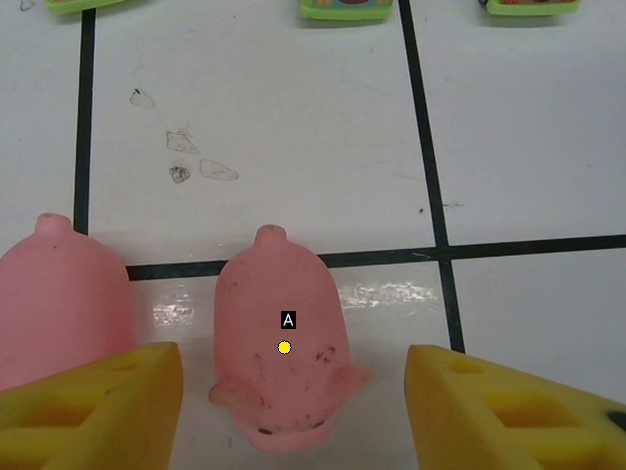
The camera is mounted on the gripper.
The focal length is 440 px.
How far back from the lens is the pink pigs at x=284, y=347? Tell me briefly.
9.2cm.
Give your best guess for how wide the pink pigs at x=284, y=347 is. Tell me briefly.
It measures about 3.8cm.
